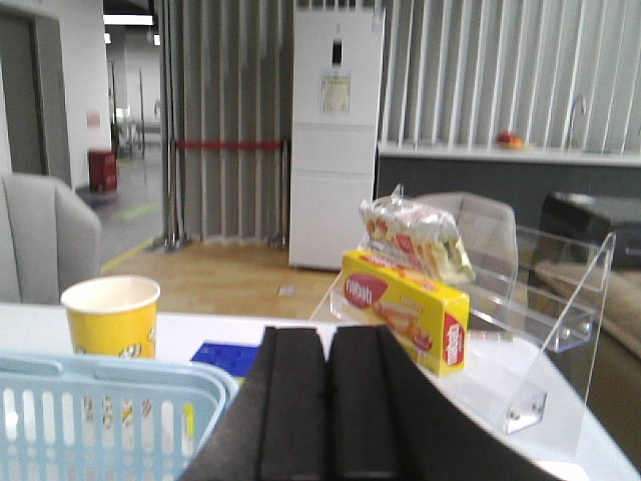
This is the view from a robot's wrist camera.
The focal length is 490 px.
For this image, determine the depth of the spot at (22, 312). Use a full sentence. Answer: The distance from the camera to the spot at (22, 312) is 98.1 cm.
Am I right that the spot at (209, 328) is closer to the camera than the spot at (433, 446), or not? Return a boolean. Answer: false
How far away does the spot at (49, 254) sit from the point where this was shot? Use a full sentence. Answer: The range from the camera to the spot at (49, 254) is 175.6 cm.
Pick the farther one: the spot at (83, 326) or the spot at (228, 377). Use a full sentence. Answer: Between the spot at (228, 377) and the spot at (83, 326), the one that lies farther from the camera is the spot at (83, 326).
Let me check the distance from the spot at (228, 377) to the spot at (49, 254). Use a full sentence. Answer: Going straight from the spot at (228, 377) to the spot at (49, 254) covers 157.4 cm.
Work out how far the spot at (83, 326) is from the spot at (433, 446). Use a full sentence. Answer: The vector from the spot at (83, 326) to the spot at (433, 446) has a length of 61.4 cm.
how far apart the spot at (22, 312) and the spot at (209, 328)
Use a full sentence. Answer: The spot at (22, 312) and the spot at (209, 328) are 37.8 cm apart.
